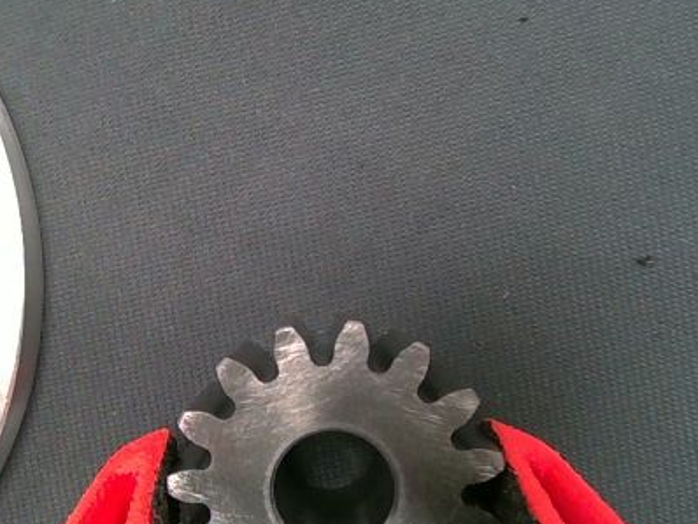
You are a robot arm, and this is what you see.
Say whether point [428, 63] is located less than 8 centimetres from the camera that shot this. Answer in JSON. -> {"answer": false}
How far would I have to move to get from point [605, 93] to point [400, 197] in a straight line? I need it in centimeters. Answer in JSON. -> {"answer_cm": 3.6}
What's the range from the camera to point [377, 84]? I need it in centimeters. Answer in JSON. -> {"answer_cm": 10.9}
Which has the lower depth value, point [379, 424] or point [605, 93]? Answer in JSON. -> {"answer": "point [379, 424]"}
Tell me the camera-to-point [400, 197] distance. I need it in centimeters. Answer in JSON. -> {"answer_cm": 10.9}
